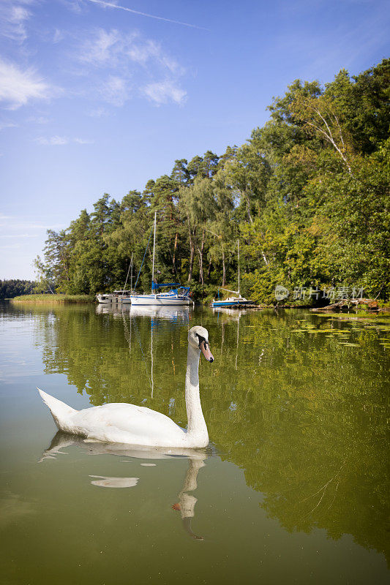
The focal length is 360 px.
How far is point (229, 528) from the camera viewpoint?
253 centimetres

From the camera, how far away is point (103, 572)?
2129 millimetres

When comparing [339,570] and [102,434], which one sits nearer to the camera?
[339,570]

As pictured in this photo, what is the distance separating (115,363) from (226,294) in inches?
1549

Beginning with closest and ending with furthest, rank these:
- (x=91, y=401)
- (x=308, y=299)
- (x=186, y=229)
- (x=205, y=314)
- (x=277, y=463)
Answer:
(x=277, y=463) → (x=91, y=401) → (x=205, y=314) → (x=308, y=299) → (x=186, y=229)

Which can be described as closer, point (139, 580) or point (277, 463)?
point (139, 580)

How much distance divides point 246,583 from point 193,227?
5290 cm

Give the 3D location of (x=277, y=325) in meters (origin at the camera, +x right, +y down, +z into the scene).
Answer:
(4.14, 1.63, 18.12)

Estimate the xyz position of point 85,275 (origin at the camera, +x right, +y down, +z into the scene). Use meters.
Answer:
(-19.87, -3.11, 65.50)

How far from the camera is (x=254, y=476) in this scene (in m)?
3.27

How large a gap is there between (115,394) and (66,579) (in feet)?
12.0

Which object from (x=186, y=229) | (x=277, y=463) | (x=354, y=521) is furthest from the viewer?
(x=186, y=229)

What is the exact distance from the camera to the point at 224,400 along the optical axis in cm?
551

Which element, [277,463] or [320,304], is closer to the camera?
[277,463]

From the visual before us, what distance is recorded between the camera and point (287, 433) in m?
4.29

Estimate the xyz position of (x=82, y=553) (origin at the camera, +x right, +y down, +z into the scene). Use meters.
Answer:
(-0.71, 1.65, 2.28)

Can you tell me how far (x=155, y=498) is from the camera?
2855 mm

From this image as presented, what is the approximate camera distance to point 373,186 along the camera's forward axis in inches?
661

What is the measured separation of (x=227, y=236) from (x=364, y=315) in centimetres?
2473

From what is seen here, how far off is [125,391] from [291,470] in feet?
10.6

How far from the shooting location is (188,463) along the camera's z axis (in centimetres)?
348

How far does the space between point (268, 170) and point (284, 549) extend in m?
46.4

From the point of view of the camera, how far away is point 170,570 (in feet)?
7.06
